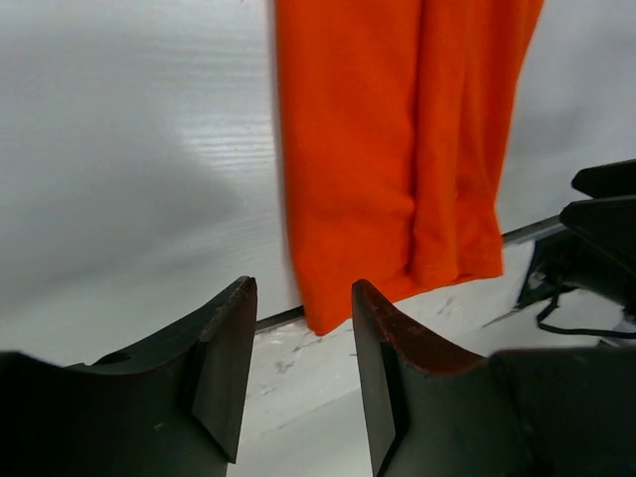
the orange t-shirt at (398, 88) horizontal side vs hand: Right.
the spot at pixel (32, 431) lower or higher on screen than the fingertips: Lower.
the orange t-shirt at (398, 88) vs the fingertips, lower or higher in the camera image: Higher.
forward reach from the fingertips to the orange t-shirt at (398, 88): 10.2cm.
